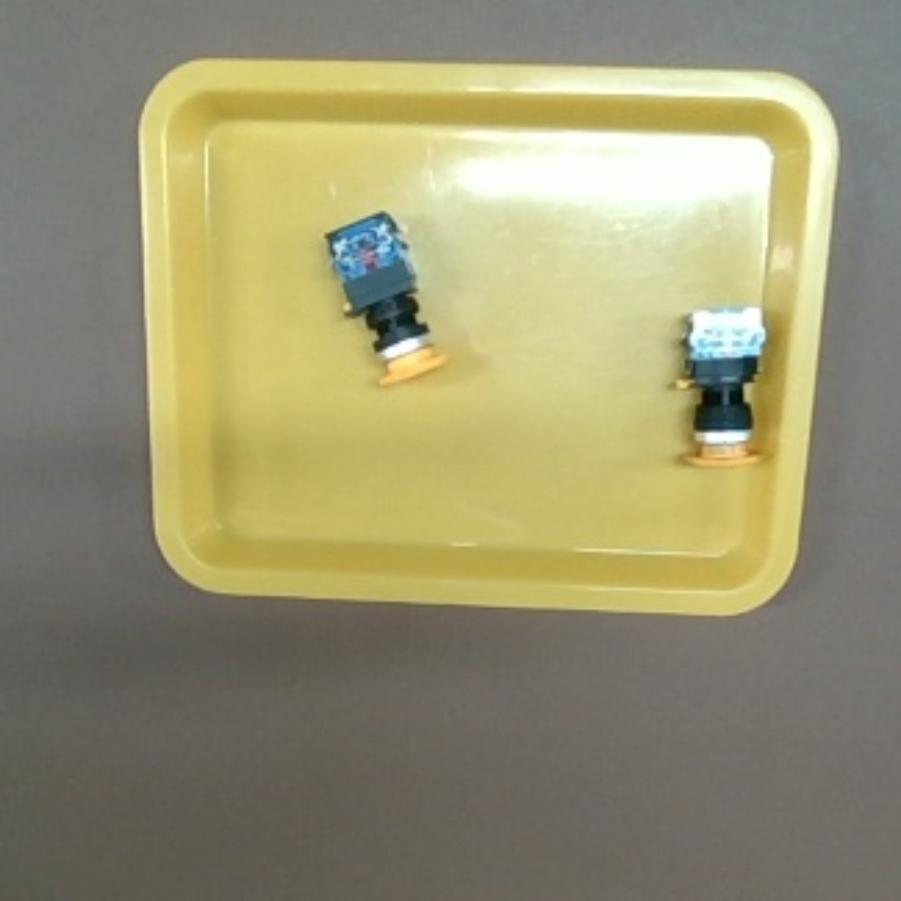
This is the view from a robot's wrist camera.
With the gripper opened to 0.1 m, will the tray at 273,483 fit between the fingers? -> No
